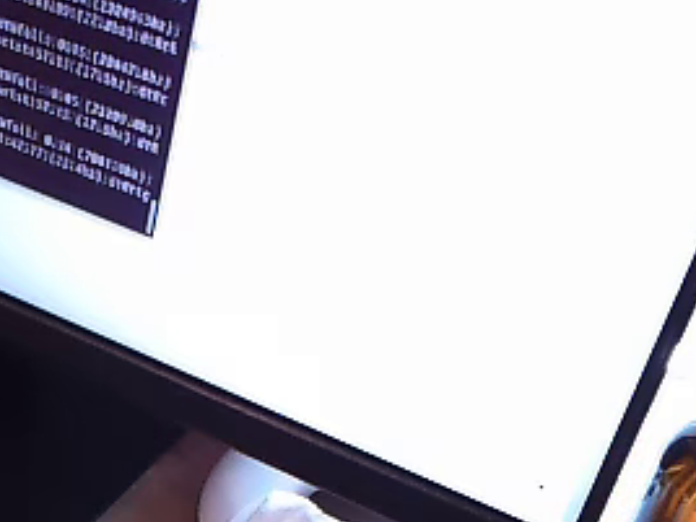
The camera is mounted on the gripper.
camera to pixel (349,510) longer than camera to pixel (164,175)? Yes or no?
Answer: Yes.
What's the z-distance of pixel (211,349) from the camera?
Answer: About 378 mm.
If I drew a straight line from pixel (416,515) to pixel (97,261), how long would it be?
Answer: About 132 mm.
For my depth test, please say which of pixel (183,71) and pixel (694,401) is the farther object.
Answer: Pixel (694,401).
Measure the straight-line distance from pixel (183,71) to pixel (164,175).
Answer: About 33 mm.
